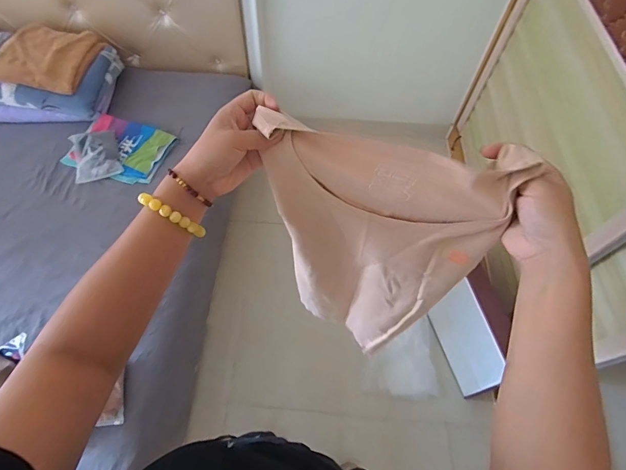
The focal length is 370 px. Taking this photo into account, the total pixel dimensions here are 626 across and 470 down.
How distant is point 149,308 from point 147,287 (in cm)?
2.3

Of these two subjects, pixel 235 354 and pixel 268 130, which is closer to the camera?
pixel 268 130

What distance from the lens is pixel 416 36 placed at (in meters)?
1.703

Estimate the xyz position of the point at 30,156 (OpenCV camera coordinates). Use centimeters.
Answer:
(-112.0, -30.9, 142.8)

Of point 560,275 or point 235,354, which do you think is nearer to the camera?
point 560,275

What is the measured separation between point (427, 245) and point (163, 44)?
1.616 meters

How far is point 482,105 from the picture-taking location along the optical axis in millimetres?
1710

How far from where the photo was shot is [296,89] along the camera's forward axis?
1798 mm

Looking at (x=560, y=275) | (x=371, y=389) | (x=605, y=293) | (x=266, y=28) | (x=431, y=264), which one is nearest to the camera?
(x=560, y=275)

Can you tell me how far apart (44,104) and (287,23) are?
104.2cm

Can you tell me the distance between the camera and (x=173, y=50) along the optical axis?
5.272ft

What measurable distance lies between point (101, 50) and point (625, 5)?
171.5cm

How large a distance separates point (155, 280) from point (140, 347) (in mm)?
797

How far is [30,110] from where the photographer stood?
1454mm

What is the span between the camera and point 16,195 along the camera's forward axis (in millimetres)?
1343

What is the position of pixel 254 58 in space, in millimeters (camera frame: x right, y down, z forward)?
(-260, -785, 1640)

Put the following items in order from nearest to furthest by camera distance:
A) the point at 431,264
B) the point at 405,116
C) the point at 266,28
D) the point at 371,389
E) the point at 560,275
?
the point at 560,275 → the point at 431,264 → the point at 371,389 → the point at 266,28 → the point at 405,116

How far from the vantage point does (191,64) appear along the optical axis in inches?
65.88

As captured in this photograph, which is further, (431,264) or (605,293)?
(605,293)

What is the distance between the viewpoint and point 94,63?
145.2 centimetres

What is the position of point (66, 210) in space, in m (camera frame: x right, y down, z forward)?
(-0.898, -0.088, 1.323)

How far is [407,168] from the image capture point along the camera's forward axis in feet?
1.300

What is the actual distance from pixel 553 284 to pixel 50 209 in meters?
1.539
